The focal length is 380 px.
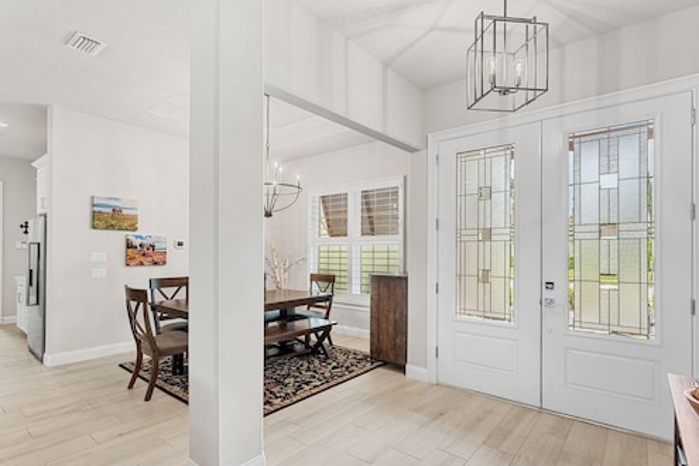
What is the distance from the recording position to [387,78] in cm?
350

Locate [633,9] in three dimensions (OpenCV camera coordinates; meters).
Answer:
(1.94, -1.52, 2.73)

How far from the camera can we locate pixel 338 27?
291cm

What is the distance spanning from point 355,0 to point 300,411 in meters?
3.05

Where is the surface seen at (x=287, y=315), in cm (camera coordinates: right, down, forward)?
(-75, 99, 443)

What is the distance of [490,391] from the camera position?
10.9 feet

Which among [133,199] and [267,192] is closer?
[133,199]

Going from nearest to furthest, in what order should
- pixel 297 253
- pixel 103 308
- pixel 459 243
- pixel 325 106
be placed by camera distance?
pixel 325 106 < pixel 459 243 < pixel 103 308 < pixel 297 253

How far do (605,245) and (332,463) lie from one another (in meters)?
2.50

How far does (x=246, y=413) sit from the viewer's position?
1.99 meters

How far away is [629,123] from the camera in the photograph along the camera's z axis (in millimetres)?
2850

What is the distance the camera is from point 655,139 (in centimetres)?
275

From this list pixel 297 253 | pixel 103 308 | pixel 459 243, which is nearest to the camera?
pixel 459 243

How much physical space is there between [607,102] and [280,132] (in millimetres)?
4072

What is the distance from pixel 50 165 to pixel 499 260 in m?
4.80

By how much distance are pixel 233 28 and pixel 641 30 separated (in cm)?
287

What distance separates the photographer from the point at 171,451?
233 cm

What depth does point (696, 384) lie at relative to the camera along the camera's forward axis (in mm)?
1467

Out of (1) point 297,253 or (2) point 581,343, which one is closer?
(2) point 581,343

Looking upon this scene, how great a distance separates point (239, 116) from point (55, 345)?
3.83 m

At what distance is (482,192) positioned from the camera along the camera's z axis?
11.5 ft

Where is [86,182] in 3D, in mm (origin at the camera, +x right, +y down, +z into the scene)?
(-3109, -586, 4392)

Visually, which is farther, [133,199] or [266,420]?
[133,199]
